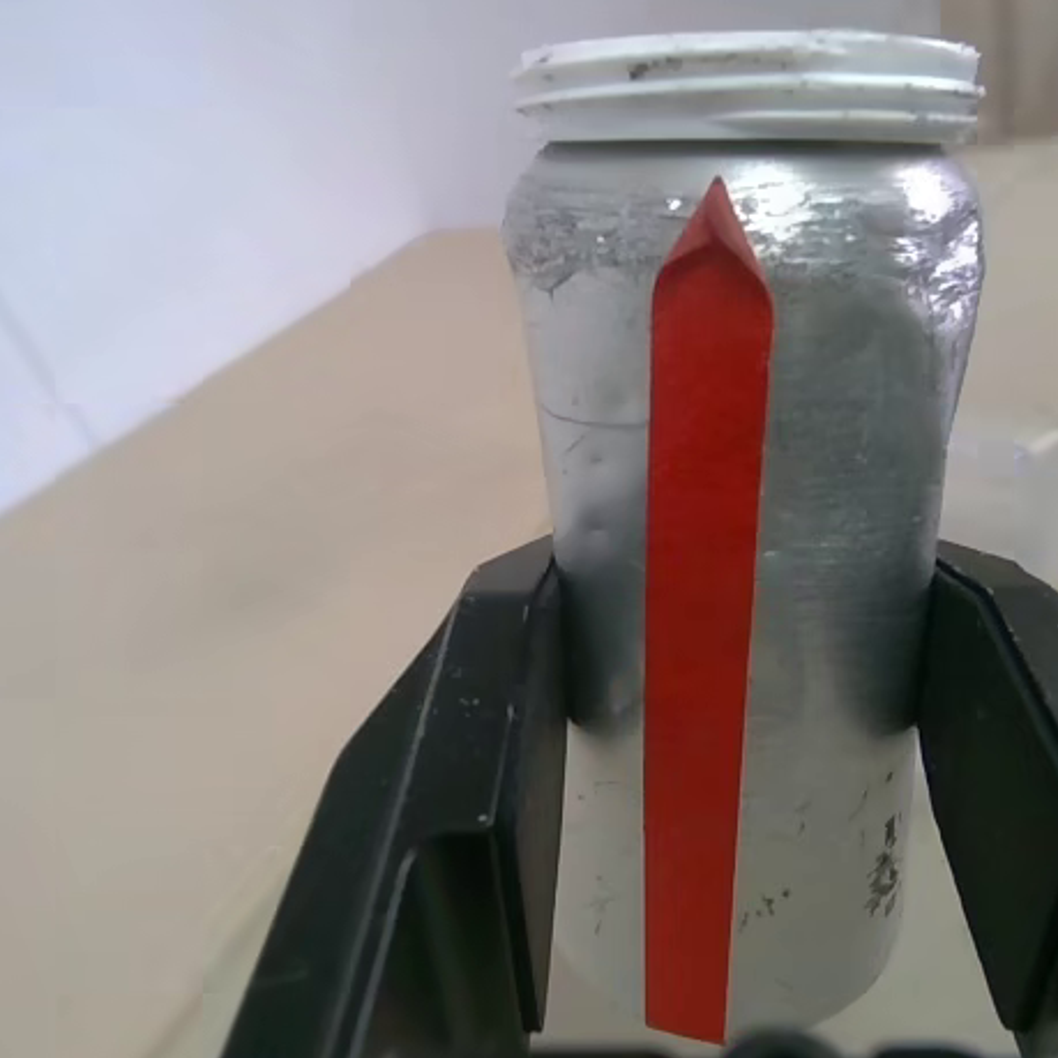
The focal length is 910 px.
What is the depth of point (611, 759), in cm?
8.9
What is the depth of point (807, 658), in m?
0.079
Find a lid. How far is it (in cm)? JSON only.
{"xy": [791, 86], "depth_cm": 6.6}
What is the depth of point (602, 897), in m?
0.097
